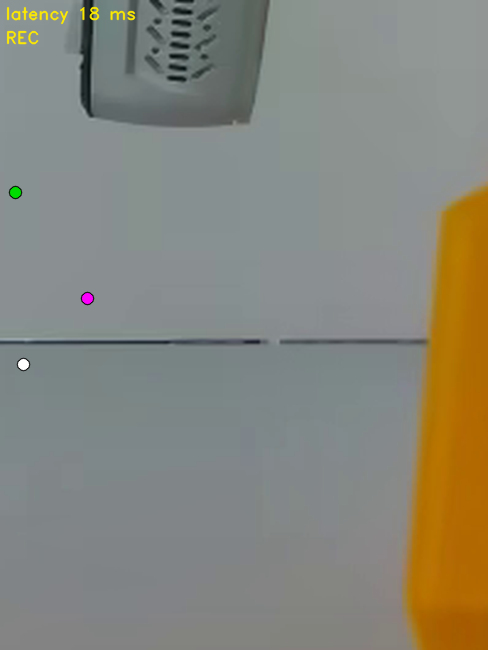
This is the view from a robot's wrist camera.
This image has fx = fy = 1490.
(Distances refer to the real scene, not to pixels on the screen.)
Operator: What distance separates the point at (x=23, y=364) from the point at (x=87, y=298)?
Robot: 0.057 m
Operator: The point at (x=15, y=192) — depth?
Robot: 0.891 m
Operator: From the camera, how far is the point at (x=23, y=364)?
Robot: 0.917 m
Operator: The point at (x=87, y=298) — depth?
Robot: 0.924 m
